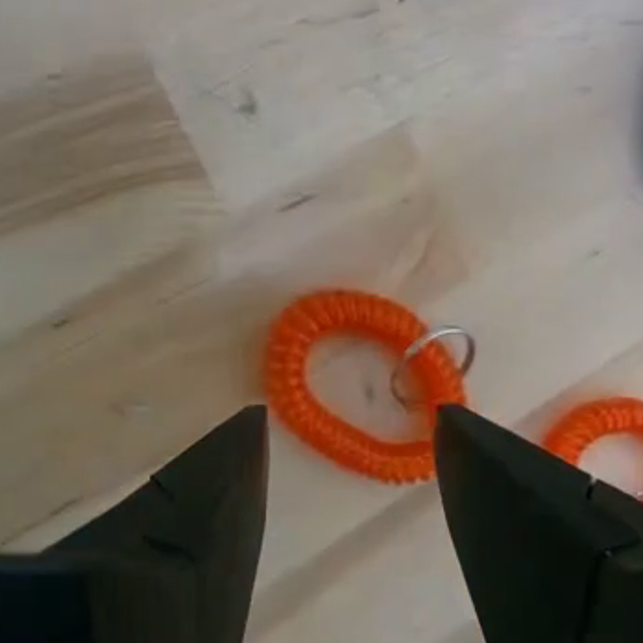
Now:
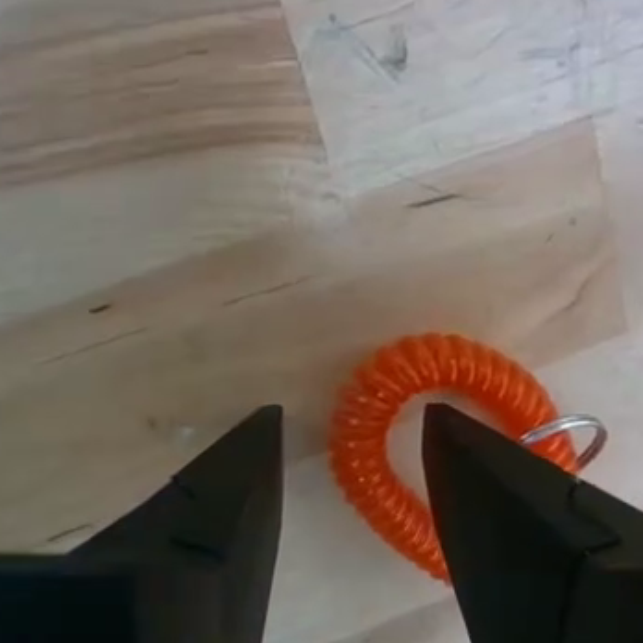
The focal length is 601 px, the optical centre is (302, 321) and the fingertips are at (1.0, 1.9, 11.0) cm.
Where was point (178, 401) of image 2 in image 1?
[133, 386]
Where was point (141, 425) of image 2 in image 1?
[106, 411]
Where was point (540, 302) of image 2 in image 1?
[397, 263]
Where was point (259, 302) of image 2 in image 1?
[185, 297]
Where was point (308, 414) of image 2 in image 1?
[240, 374]
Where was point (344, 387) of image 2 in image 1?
[265, 344]
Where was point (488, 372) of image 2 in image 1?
[368, 311]
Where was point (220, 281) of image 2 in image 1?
[150, 287]
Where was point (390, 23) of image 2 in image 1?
[239, 82]
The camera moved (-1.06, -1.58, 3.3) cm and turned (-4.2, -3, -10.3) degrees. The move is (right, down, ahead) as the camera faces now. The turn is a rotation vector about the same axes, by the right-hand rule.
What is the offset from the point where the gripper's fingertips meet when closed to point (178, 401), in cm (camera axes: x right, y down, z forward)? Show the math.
Match in image 1: (133, 386)
Lens distortion: small
Without the rotation = (133, 386) rotated by (4.2, 3, 10.3) degrees = (162, 313)
Parallax in y = 313 - 401 = -88 px
Pixels from centre = 313 - 321 = -8 px
Depth = (focal length * move down - pixels from centre * move ahead) / parallax = (601 * (-1.58) - (-8) * 3.3) / (-88) = (-949.58 - (-26.4)) / (-88) = -923.18 / (-88) = 10.5 cm
Right of the camera = (x - centre x) * depth / focal length = (178 - 302) * 10.5 / 601 = -2.2 cm
Down from the camera = (y - centre y) * depth / focal length = (401 - 321) * 10.5 / 601 = 1.4 cm
Offset = (right, down, depth) - fingertips = (-2.2, 1.4, 10.5) - (1.0, 1.9, 11.0) = (-3.2, -0.5, -0.5) cm
Would closing now pinch that exact spot? maybe
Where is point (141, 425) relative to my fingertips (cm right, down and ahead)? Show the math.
Match in image 1: (106, 411)
Lens distortion: small
Without the rotation = (106, 411) rotated by (4.2, 3, 10.3) degrees = (133, 333)
Parallax in y = 333 - 425 = -92 px
Pixels from centre = 333 - 321 = 12 px
Depth = (focal length * move down - pixels from centre * move ahead) / parallax = (601 * (-1.58) - 12 * 3.3) / (-92) = (-949.58 - 39.6) / (-92) = -989.18 / (-92) = 10.8 cm
Right of the camera = (x - centre x) * depth / focal length = (141 - 302) * 10.8 / 601 = -2.9 cm
Down from the camera = (y - centre y) * depth / focal length = (425 - 321) * 10.8 / 601 = 1.9 cm
Offset = (right, down, depth) - fingertips = (-2.9, 1.9, 10.8) - (1.0, 1.9, 11.0) = (-3.9, 0.0, -0.2) cm
Would closing now pinch that exact spot? maybe
